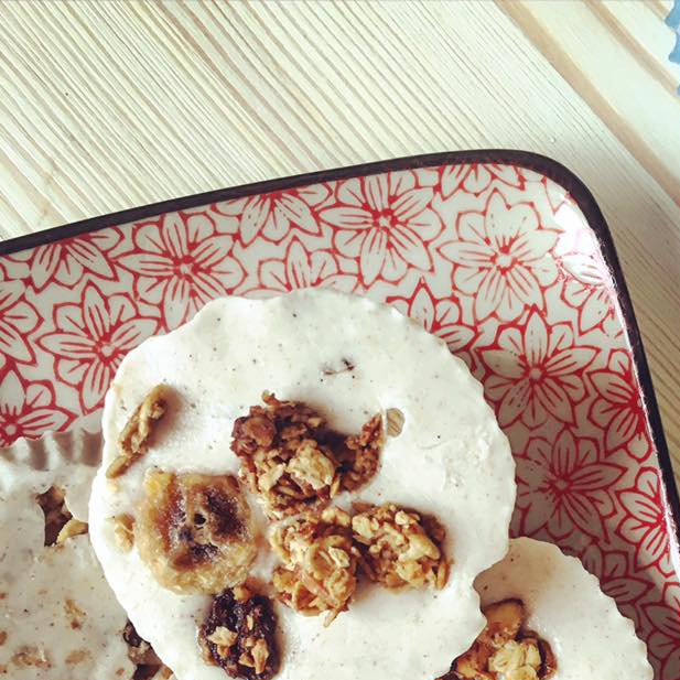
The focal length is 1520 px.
The real width of the dried banana slice at (195, 531) is roughly 20 mm.
From the viewpoint of this photo, the dried banana slice at (195, 531) is 254 mm away.
